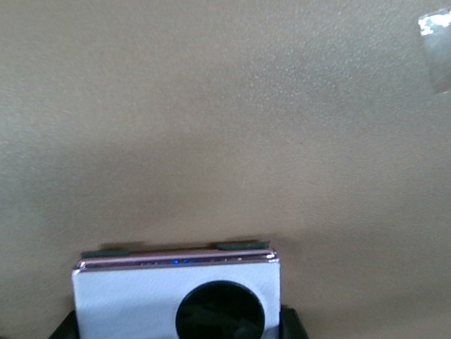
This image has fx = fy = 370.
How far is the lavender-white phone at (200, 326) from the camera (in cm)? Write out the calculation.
Real span ≈ 7.3 cm
Opposite edges: (78, 326), (278, 326)
Span in pixels = 278 − 78 = 200 px
Depth = focal length × real span / span in pixels = 370 × 7.3 / 200 = 13.5 cm
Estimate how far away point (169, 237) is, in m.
0.141
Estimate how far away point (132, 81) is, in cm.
13.1
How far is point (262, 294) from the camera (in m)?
0.133
